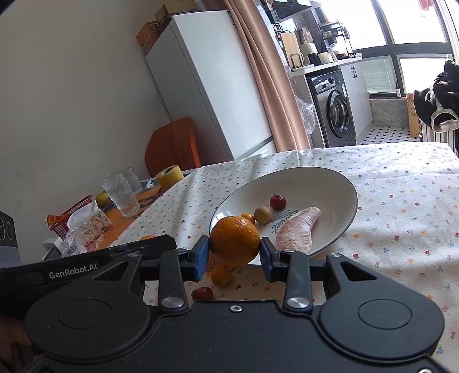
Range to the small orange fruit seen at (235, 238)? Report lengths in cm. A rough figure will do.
13
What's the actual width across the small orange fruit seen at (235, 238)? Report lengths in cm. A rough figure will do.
3
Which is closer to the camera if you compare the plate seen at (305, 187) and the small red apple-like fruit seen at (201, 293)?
small red apple-like fruit
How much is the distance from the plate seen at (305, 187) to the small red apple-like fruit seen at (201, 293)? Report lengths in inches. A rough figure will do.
9
